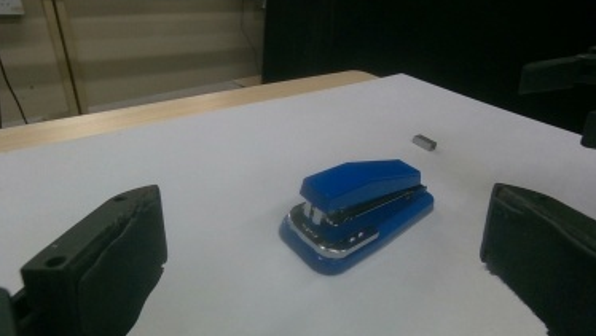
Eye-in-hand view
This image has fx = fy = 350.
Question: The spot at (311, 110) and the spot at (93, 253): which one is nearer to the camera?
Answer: the spot at (93, 253)

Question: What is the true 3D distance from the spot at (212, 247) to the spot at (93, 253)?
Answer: about 172 mm

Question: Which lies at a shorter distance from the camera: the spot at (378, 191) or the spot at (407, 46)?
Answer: the spot at (378, 191)

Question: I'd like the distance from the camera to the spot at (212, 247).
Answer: about 229 mm

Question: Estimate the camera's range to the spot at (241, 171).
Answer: about 312 mm

